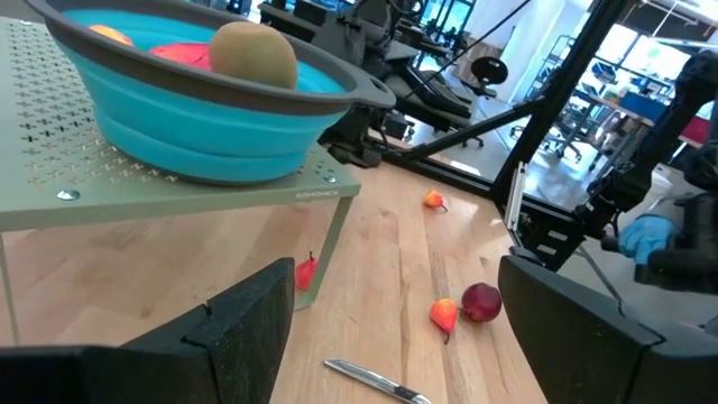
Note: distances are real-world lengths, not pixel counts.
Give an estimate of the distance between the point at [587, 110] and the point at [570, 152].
Approximately 592 mm.
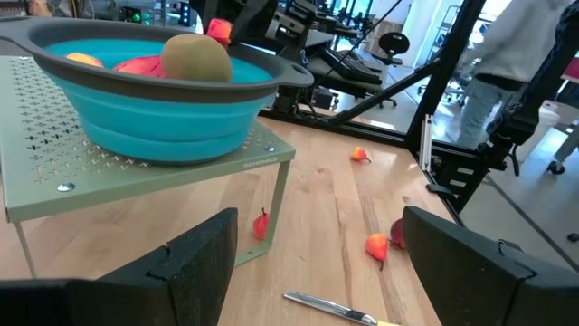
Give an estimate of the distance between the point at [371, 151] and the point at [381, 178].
Approximately 131 mm.
